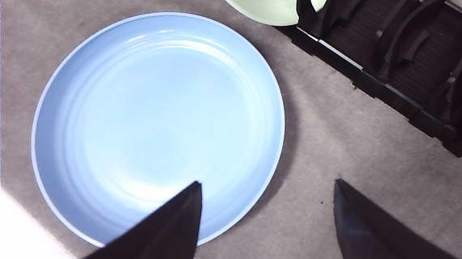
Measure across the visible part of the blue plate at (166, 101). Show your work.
True span ≈ 19.9 cm
Edges: (32, 131), (283, 126)
Span in pixels = √((283 - 32)² + (131 - 126)²) = 251 px
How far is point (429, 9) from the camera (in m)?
0.323
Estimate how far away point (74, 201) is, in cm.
28.3
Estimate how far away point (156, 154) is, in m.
0.305
